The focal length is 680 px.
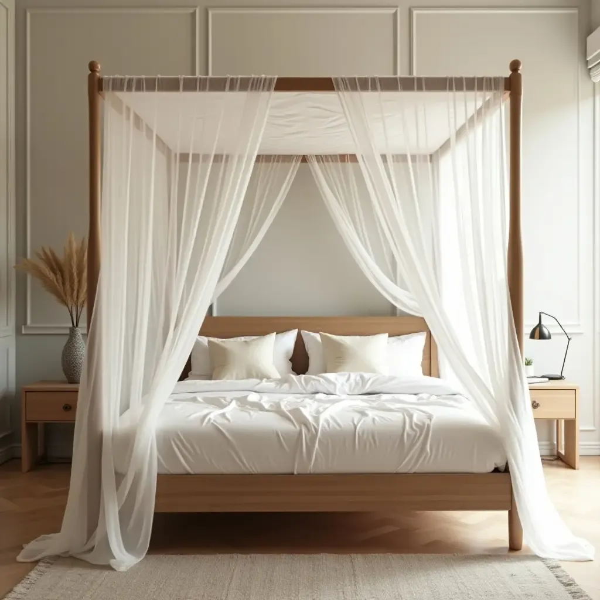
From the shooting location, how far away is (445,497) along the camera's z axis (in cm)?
306

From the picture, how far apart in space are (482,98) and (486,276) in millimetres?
832

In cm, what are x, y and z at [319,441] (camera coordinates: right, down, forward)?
(9, 64, 308)

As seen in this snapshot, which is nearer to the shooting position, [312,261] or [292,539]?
[292,539]

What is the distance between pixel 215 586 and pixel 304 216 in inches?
117

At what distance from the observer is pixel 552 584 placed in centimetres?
275

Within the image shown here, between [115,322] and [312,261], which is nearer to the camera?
[115,322]

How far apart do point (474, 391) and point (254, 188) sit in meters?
2.21

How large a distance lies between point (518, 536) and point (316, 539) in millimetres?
941

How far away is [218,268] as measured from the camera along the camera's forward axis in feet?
10.3

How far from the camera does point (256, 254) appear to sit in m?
5.07

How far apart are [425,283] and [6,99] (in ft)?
11.3

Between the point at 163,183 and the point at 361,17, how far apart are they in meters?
2.47

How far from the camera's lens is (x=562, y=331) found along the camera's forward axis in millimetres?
4996

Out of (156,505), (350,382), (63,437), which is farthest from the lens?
(63,437)

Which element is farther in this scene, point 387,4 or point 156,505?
point 387,4

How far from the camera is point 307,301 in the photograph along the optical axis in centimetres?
507

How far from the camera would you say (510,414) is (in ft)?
10.0

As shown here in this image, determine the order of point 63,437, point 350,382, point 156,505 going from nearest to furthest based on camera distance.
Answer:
point 156,505, point 350,382, point 63,437

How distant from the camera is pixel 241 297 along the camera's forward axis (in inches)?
200

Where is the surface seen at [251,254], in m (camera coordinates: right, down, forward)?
(-0.33, -0.32, 4.65)

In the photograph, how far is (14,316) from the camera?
16.3ft

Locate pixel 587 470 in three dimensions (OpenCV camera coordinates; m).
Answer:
(1.94, 1.15, 4.55)
